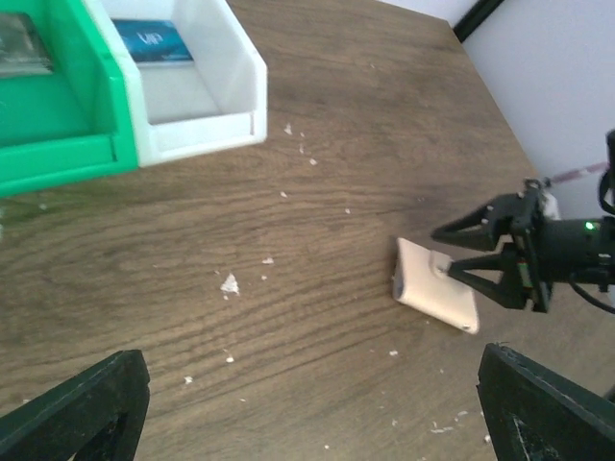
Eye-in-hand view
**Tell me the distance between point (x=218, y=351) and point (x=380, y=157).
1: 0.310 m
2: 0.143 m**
1

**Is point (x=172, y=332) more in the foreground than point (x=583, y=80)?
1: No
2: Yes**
2

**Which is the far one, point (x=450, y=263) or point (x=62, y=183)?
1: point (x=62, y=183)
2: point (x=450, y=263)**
2

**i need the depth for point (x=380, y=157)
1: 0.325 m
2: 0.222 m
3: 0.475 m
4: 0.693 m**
3

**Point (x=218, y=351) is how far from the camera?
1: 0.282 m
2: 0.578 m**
1

